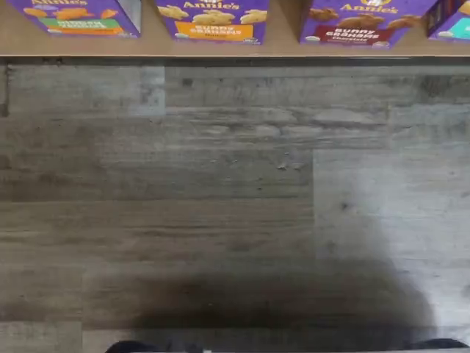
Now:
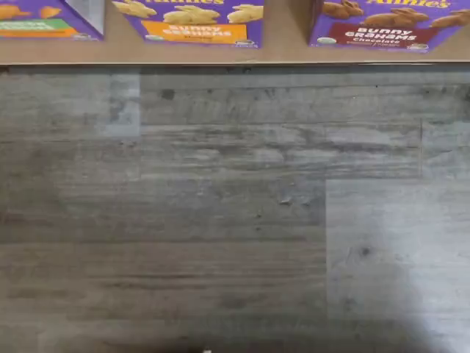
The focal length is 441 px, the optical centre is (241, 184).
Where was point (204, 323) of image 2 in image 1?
[216, 264]
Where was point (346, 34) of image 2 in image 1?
[326, 33]
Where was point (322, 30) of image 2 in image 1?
[309, 30]
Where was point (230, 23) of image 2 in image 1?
[242, 24]
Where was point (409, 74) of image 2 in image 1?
[377, 67]
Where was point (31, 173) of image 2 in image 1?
[78, 145]
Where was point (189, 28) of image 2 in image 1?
[210, 27]
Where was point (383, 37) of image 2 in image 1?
[354, 36]
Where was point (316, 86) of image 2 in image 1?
[305, 76]
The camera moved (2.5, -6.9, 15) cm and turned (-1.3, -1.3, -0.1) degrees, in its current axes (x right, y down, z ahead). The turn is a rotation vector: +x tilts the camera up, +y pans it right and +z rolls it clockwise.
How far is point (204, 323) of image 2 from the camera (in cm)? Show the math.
In image 1: (216, 264)
Lens distortion: small
Without the rotation = (216, 264) rotated by (1.3, 1.3, 0.1) degrees = (226, 254)
Parallax in y = 254 − 323 = -69 px
Pixels from centre = 254 − 184 = 70 px
Depth = (focal length × move down − pixels from centre × move ahead) / parallax = (441 × (-6.9) − 70 × 15) / (-69) = (-3042.9 − 1050) / (-69) = -4092.9 / (-69) = 59.3 cm
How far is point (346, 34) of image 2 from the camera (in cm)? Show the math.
In image 1: (326, 33)
Lens distortion: small
Without the rotation = (326, 33) rotated by (1.3, 1.3, 0.1) degrees = (337, 21)
Parallax in y = 21 − 34 = -13 px
Pixels from centre = 21 − 184 = -163 px
Depth = (focal length × move down − pixels from centre × move ahead) / parallax = (441 × (-6.9) − (-163) × 15) / (-13) = (-3042.9 − (-2445)) / (-13) = -597.9 / (-13) = 46.0 cm
